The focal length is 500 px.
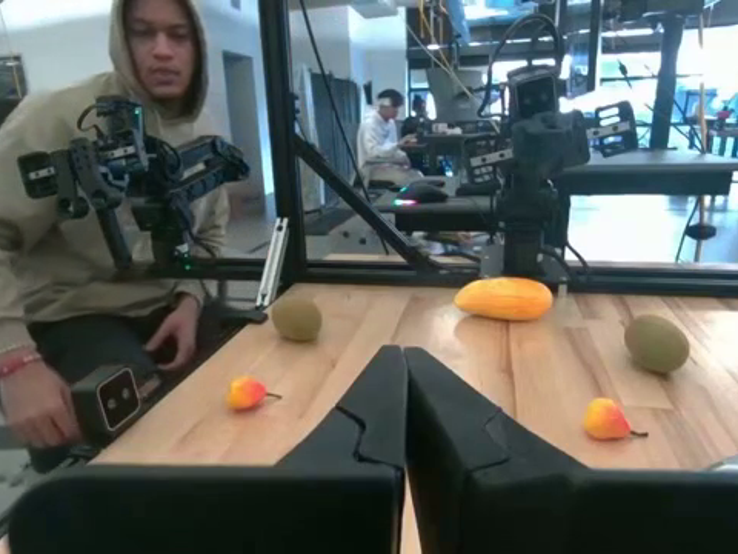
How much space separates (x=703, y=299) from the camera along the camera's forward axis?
0.685m

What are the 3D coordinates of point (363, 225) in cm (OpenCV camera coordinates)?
(-1.0, -9.5, 92.3)

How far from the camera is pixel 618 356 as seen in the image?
53.4 cm

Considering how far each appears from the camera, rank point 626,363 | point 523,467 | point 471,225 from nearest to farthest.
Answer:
1. point 523,467
2. point 626,363
3. point 471,225

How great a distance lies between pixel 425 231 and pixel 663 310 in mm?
577

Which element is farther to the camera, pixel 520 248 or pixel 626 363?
pixel 520 248

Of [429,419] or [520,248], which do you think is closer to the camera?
[429,419]

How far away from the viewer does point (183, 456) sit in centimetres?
39.3

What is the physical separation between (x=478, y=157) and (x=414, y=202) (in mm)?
564

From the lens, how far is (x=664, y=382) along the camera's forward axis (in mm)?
479

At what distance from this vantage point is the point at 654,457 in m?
0.375

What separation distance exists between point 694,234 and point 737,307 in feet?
2.274

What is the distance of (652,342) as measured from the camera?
1.606 feet

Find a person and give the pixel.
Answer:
(74, 231)

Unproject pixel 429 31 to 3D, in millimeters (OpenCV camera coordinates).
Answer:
(511, -2069, 4207)

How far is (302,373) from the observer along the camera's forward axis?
52.0 cm

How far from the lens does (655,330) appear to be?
49.4 centimetres

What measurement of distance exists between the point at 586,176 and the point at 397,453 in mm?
1104
